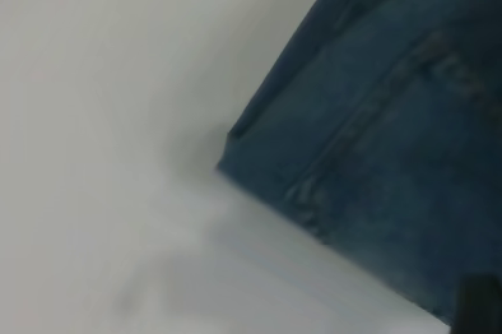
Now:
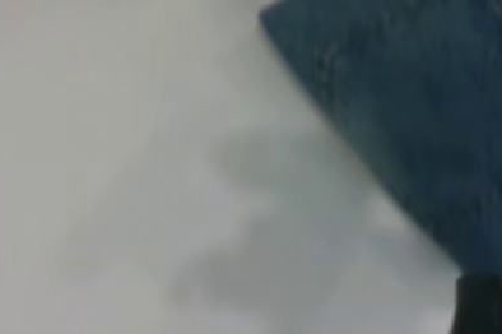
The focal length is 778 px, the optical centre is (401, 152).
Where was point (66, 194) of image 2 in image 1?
[20, 219]
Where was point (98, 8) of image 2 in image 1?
[71, 17]
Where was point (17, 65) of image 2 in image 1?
out of view
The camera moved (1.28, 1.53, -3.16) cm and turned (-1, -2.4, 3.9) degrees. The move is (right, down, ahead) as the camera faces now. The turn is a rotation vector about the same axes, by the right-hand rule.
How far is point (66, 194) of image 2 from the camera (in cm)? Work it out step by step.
Same point in image 1: (20, 219)
Lens distortion: too large to triangulate
Depth ≈ 41.7 cm
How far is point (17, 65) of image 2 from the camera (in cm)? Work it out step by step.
Same point in image 1: out of view, so can't triangulate
Depth ≈ 42.4 cm
